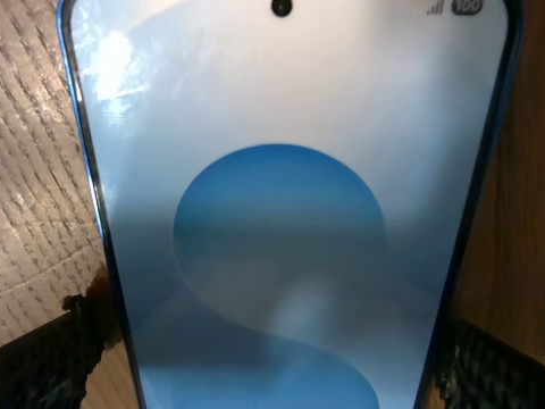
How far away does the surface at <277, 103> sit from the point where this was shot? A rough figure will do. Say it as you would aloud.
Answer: Sixty-four millimetres.
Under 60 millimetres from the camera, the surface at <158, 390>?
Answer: No.
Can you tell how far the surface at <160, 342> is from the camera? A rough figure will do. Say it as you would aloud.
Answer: Ninety millimetres.
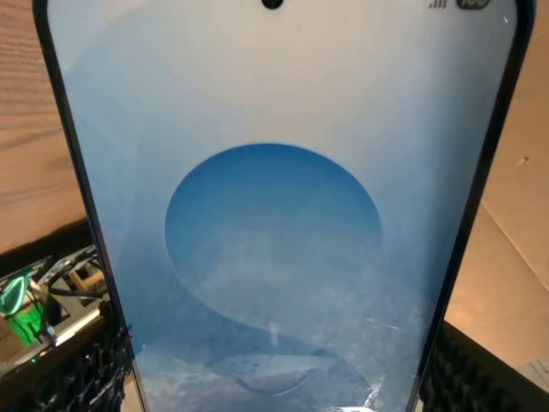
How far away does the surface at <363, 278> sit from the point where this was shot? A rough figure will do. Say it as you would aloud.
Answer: Seventy-seven millimetres.
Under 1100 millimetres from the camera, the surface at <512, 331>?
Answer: Yes.
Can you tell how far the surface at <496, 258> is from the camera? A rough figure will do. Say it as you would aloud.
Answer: Eight hundred fifty-one millimetres.
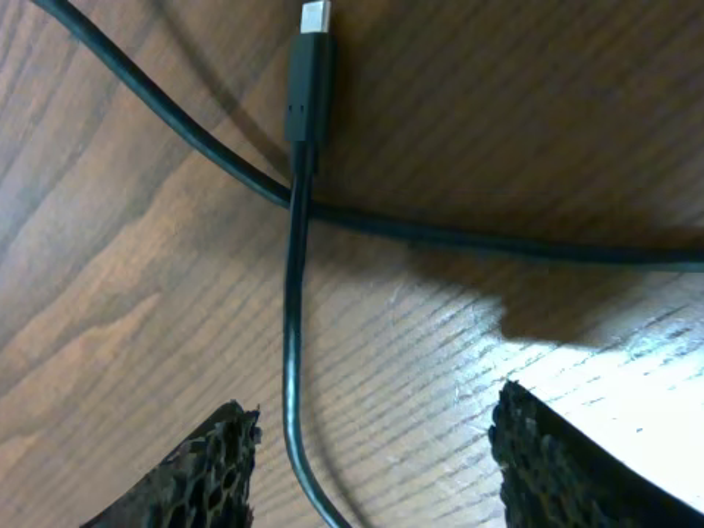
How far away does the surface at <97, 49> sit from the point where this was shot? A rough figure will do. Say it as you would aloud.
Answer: One hundred seventeen millimetres.
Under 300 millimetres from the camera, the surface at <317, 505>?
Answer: Yes.
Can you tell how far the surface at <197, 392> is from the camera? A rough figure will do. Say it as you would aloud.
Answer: One hundred fifty-four millimetres.
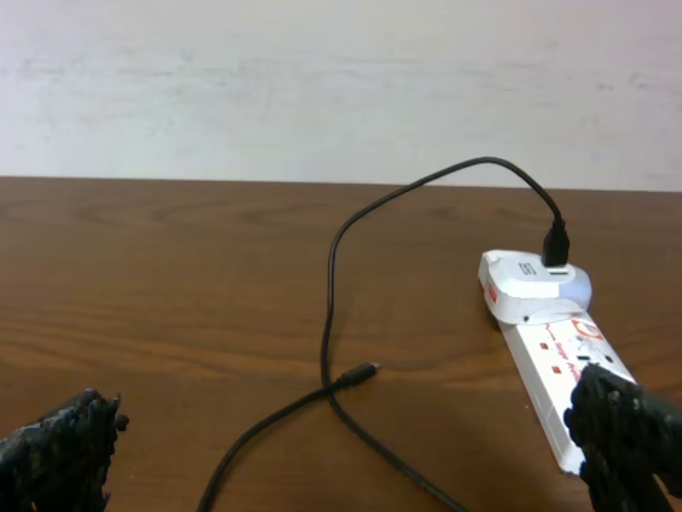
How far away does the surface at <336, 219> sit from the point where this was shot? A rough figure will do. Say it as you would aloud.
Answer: Five hundred nineteen millimetres.
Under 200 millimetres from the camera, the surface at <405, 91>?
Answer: No.
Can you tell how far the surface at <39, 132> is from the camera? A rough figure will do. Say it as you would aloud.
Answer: Five hundred eighty-four millimetres.
